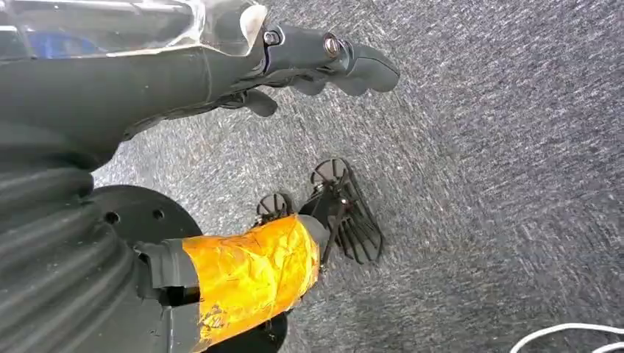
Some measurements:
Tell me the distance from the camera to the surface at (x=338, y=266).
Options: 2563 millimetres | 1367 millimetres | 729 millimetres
729 millimetres
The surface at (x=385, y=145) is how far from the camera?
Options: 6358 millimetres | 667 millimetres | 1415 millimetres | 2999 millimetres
667 millimetres
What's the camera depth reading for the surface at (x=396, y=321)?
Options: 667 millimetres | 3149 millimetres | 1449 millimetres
667 millimetres
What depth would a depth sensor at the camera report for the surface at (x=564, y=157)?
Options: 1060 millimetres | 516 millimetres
516 millimetres
